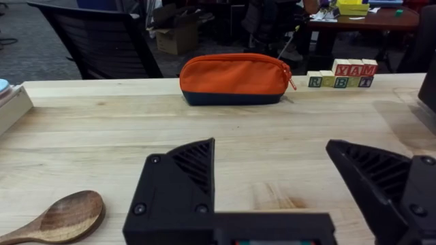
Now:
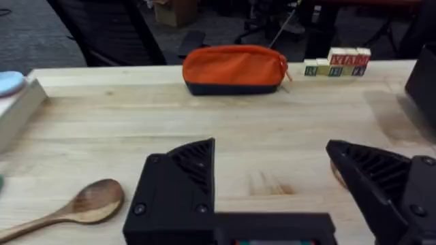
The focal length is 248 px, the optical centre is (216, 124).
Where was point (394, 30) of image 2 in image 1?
[390, 57]
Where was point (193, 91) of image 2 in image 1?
[191, 101]
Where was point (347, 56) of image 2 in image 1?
[352, 66]
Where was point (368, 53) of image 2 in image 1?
[374, 64]
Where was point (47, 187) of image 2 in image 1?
[16, 201]
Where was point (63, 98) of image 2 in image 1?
[50, 108]
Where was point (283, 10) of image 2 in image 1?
[280, 40]
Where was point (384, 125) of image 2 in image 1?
[400, 135]
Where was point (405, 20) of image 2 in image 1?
[399, 49]
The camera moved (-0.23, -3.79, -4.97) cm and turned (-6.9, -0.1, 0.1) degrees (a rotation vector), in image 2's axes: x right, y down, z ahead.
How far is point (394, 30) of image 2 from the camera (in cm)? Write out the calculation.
In image 1: (390, 57)
Lens distortion: small
Without the rotation = (390, 57) rotated by (6.9, 0.1, -0.1) degrees = (398, 23)
Shift in y = 23 - 30 = -7 px, too small to triangulate
Depth by eye ≈ 277.2 cm
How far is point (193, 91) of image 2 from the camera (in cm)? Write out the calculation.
In image 1: (191, 101)
Lens distortion: small
Without the rotation = (191, 101) rotated by (6.9, 0.1, -0.1) degrees = (191, 70)
Shift in y = 70 - 91 = -21 px
Pixels from centre = 70 - 124 = -54 px
Depth = (focal length * move down - pixels from centre * move ahead) / shift = (248 * (-3.79) - (-54) * (-4.97)) / (-21) = (-939.92 - 268.38) / (-21) = -1208.3 / (-21) = 57.5 cm
